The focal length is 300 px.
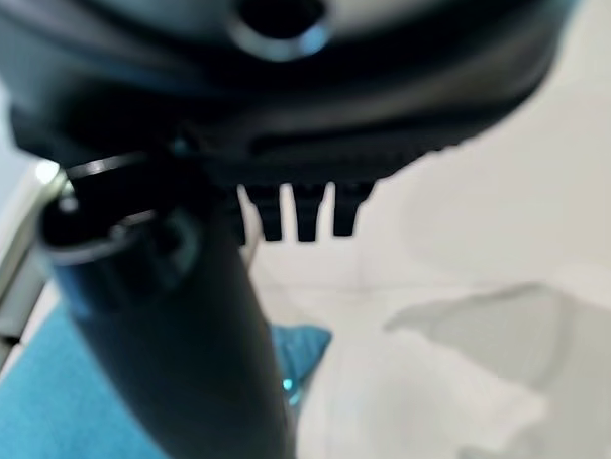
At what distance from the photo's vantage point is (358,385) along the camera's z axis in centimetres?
33.9

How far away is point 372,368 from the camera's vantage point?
1.094ft

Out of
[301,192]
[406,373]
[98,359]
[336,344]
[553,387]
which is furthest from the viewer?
[336,344]

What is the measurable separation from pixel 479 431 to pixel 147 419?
0.27 m

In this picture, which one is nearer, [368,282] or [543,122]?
[543,122]

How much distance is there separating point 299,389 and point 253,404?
325 millimetres

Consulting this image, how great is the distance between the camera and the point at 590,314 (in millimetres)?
218

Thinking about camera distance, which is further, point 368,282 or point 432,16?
point 368,282

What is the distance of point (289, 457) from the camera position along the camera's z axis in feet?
0.36

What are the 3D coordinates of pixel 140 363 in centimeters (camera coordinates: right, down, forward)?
(-3.6, 2.9, 6.5)

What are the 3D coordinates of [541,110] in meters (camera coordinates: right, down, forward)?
(0.236, -0.118, 0.310)

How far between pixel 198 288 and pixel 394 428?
30.8cm

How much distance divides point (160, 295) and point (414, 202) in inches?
14.43

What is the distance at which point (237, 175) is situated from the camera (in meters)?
0.07

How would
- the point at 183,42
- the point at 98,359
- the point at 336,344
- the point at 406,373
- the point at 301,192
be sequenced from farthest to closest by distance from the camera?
the point at 336,344, the point at 406,373, the point at 301,192, the point at 98,359, the point at 183,42

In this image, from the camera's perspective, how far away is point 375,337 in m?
0.35

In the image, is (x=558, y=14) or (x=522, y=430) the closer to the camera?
(x=558, y=14)

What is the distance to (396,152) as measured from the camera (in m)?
0.06

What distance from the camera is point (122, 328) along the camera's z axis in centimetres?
6.0

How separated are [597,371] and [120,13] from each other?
302 millimetres

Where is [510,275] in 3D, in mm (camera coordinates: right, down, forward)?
(180, 40, 267)

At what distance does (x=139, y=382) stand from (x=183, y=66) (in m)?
0.07

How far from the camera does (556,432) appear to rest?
20.5 centimetres
